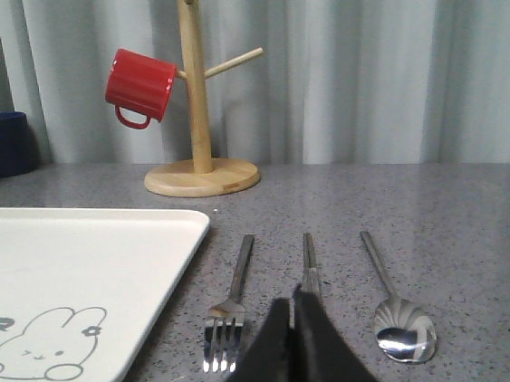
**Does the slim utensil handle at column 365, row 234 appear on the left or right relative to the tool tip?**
right

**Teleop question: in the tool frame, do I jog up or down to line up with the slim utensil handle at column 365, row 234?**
down

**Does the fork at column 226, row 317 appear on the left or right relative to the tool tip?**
left

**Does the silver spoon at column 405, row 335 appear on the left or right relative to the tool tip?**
right

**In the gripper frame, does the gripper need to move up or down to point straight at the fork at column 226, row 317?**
down

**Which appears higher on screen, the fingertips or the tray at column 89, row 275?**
the tray at column 89, row 275

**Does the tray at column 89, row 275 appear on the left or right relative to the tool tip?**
left

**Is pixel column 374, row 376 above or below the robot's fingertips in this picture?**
below

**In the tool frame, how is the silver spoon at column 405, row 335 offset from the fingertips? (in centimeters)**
6.7 centimeters right, 9.5 centimeters down and 12.6 centimeters forward

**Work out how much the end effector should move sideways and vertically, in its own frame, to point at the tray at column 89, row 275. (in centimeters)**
16.0 centimeters left and 10.3 centimeters down

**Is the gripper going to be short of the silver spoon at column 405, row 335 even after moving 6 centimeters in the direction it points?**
yes

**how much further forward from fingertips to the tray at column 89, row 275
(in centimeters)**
21.2 centimeters

